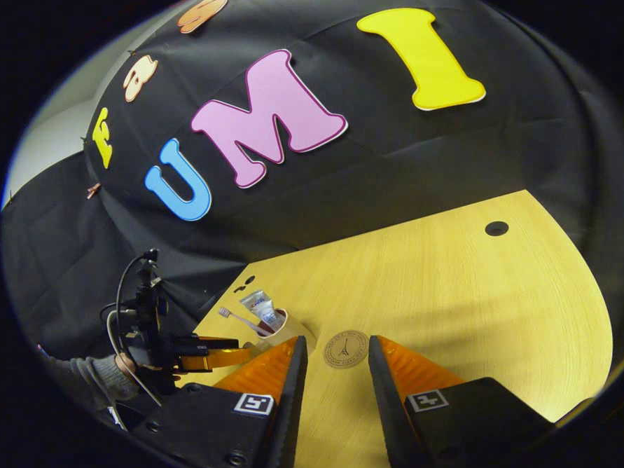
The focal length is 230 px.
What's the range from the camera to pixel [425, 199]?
19.2 inches
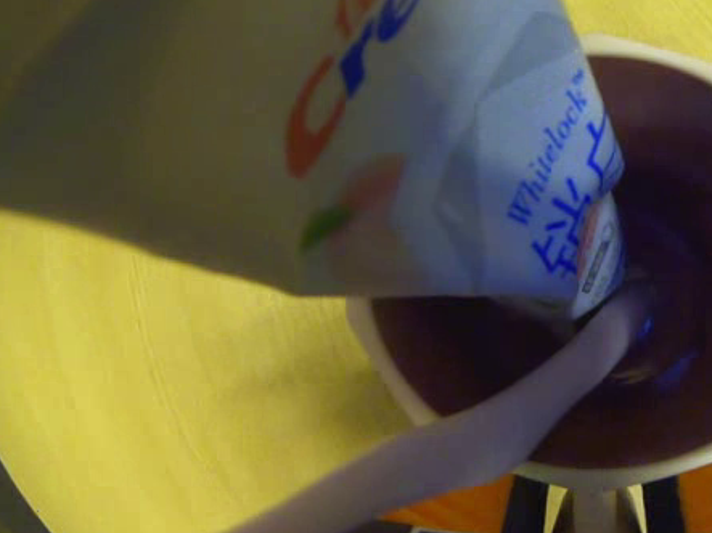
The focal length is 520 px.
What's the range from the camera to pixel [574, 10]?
8.1 inches
